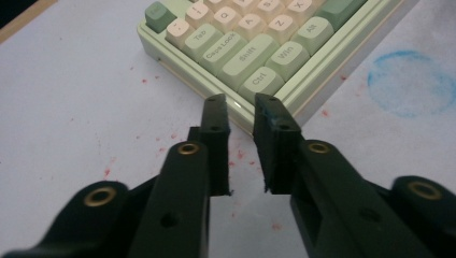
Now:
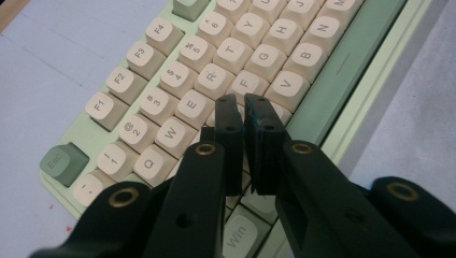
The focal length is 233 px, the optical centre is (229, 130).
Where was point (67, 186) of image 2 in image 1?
[157, 32]
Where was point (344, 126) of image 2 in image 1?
[376, 0]
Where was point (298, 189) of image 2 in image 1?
on the gripper
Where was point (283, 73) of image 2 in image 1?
out of view
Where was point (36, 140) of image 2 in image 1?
[123, 29]
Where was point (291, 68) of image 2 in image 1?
out of view
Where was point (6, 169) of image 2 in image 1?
[99, 46]
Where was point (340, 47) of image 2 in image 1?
out of view
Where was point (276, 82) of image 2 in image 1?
out of view
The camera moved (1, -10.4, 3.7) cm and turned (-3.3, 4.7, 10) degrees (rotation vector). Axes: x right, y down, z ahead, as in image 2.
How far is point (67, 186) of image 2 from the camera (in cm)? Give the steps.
Match in image 1: (157, 32)
Lens distortion: small
Corrected for the turn = (157, 32) rotated by (3.3, -4.7, -10) degrees = (115, 29)
Shift in y = 29 - 186 = -157 px
Pixels from centre = 29 - 130 = -101 px
Depth = (focal length * move down - pixels from centre * move ahead) / shift = (233 * (-10.4) - (-101) * 3.7) / (-157) = (-2423.2 - (-373.7)) / (-157) = -2049.5 / (-157) = 13.1 cm
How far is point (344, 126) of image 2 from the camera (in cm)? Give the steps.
Match in image 1: (376, 0)
Lens distortion: small
Corrected for the turn = (376, 0) rotated by (3.3, -4.7, -10) degrees = (330, -34)
Shift in y = -34 - 126 = -160 px
Pixels from centre = -34 - 130 = -164 px
Depth = (focal length * move down - pixels from centre * move ahead) / shift = (233 * (-10.4) - (-164) * 3.7) / (-160) = (-2423.2 - (-606.8)) / (-160) = -1816.4 / (-160) = 11.4 cm
